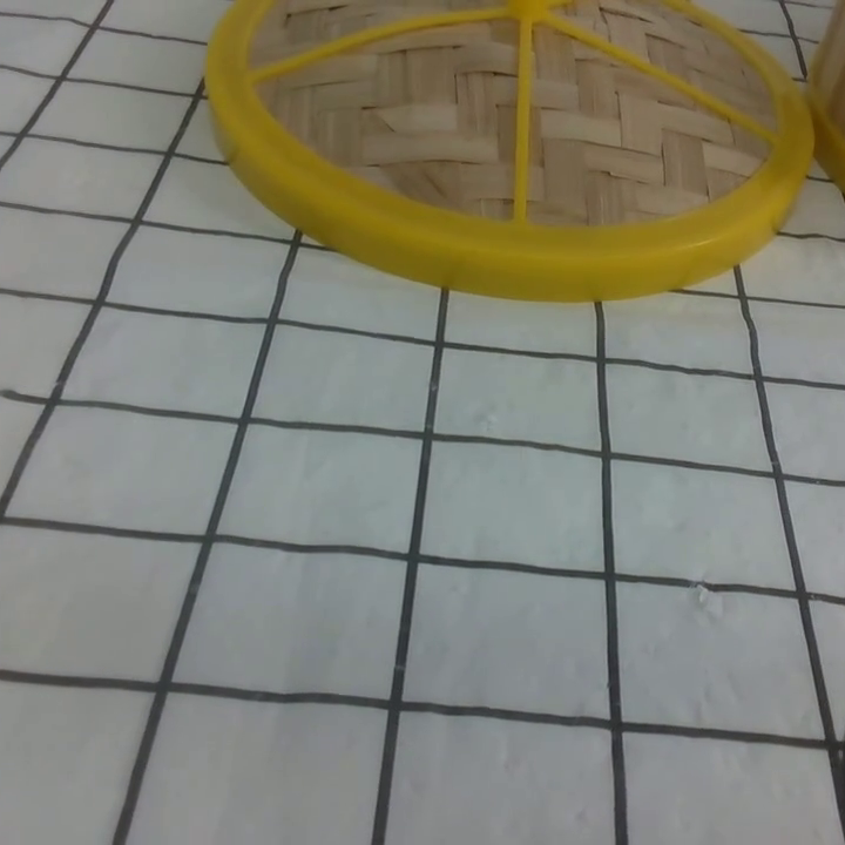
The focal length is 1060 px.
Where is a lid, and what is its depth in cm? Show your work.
Location: (509, 129)
Opposite edges: (222, 150), (811, 150)
Apparent size = 811 − 222 = 589 px
Actual size ≈ 20.5 cm
Distance = focal length × actual size ÷ apparent size = 1060 × 20.5 ÷ 589 = 36.9 cm
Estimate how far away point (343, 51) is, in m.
0.365
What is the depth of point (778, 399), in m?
0.309
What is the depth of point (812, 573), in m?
0.265
